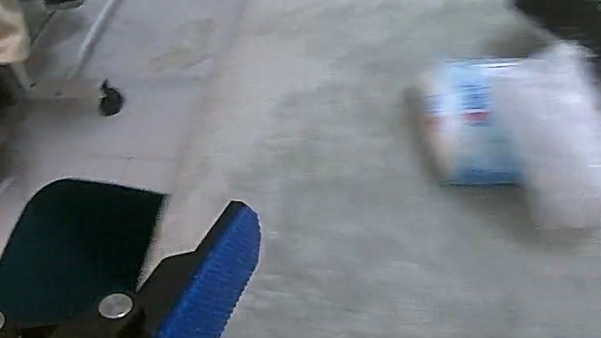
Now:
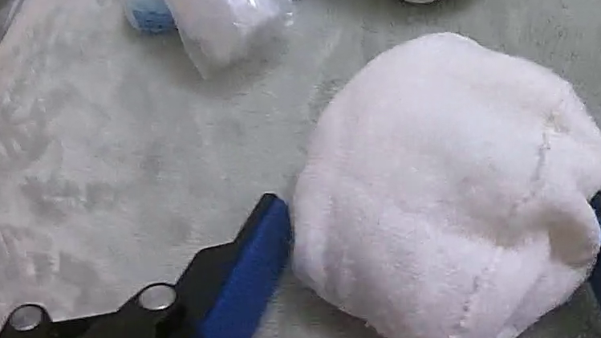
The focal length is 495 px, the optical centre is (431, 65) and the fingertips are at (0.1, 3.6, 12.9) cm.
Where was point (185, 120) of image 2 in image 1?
[533, 277]
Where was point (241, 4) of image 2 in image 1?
out of view
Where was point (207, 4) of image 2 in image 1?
[583, 184]
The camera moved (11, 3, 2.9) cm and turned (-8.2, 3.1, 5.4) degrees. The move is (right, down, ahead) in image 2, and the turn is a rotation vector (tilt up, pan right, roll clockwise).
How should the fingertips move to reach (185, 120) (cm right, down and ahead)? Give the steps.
Match in image 1: (533, 277)
Lens distortion: too large to triangulate
Estimated depth ≈ 14.0 cm
Right of the camera ≈ -7.7 cm
Down from the camera ≈ 1.7 cm
From the fingertips = (right, down, depth) − fingertips = (-7.7, 1.7, 14.0) − (0.1, 3.6, 12.9) = (-7.8, -1.9, 1.1) cm
Between the fingers? no
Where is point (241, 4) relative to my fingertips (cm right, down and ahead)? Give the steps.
Match in image 1: out of view, so can't triangulate
Estimated depth ≈ 13.5 cm
Right of the camera ≈ -5.5 cm
Down from the camera ≈ -1.8 cm
From the fingertips = (right, down, depth) − fingertips = (-5.5, -1.8, 13.5) − (0.1, 3.6, 12.9) = (-5.6, -5.4, 0.6) cm
Between the fingers? no
